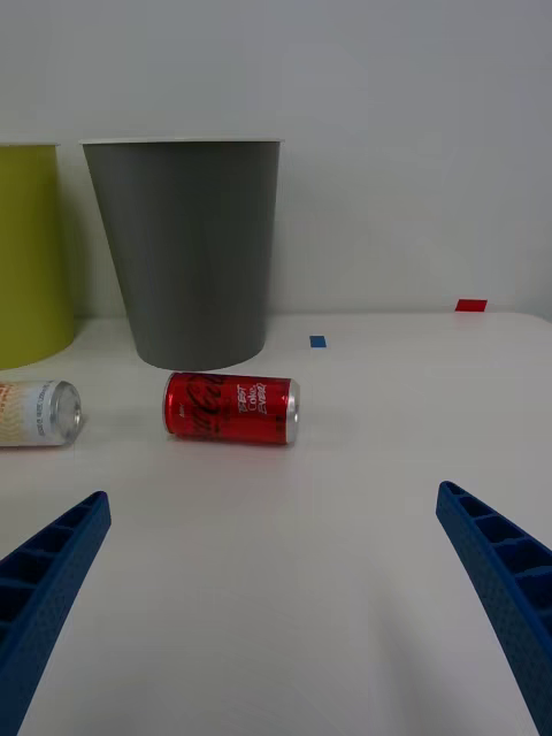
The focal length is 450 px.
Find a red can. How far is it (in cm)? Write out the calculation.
Position in the image: (231, 408)
Edges: (163, 405), (297, 413)
Size in pixels = √((297 − 163)² + (413 − 405)²) = 134 px
Real size ≈ 10.6 cm
Distance = focal length × real size / size in pixels = 450 × 10.6 / 134 = 35.6 cm
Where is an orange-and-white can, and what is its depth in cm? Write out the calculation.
Position in the image: (38, 411)
Edges: (41, 381), (41, 447)
Size in pixels = 447 − 381 = 66 px
Real size ≈ 5.4 cm
Distance = focal length × real size / size in pixels = 450 × 5.4 / 66 = 36.8 cm
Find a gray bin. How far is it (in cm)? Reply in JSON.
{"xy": [190, 253], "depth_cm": 43.6}
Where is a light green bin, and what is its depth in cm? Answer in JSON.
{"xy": [30, 253], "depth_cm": 47.6}
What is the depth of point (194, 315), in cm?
46.9
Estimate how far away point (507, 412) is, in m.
0.419
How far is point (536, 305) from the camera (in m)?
0.677
